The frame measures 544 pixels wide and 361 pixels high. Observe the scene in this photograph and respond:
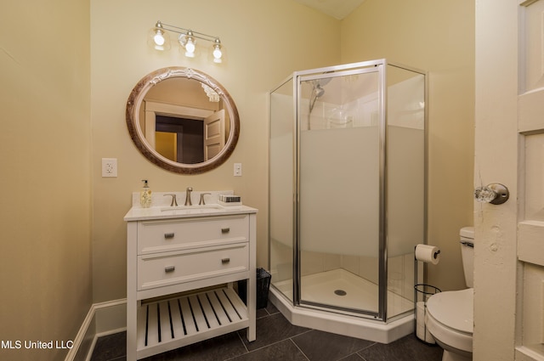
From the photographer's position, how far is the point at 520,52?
63 cm

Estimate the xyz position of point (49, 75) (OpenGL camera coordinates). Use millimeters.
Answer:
(-980, 465, -1084)

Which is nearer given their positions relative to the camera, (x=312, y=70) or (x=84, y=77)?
(x=84, y=77)

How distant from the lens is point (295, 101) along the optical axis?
1932mm

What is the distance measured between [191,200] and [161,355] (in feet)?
3.22

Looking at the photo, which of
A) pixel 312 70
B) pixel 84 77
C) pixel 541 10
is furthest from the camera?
pixel 312 70

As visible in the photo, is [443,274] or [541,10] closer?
[541,10]

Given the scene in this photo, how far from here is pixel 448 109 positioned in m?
1.73

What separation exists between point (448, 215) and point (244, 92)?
1829 millimetres

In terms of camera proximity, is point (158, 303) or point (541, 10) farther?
point (158, 303)

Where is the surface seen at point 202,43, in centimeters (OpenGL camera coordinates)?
(-55, 108, -194)

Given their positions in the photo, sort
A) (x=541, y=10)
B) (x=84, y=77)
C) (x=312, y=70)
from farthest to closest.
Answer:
(x=312, y=70), (x=84, y=77), (x=541, y=10)

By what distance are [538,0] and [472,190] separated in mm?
1296

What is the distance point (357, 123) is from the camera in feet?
5.90

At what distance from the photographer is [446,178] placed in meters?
1.74

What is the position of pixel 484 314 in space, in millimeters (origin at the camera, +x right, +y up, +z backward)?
(612, -388, -709)

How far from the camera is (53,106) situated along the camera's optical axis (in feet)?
3.67

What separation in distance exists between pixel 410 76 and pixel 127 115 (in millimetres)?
2058

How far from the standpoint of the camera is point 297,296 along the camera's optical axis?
6.03 feet

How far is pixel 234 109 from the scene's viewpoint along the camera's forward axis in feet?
6.69

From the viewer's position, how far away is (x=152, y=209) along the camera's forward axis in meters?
1.65

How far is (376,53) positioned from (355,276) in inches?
81.6

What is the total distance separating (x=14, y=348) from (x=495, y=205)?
5.01 ft
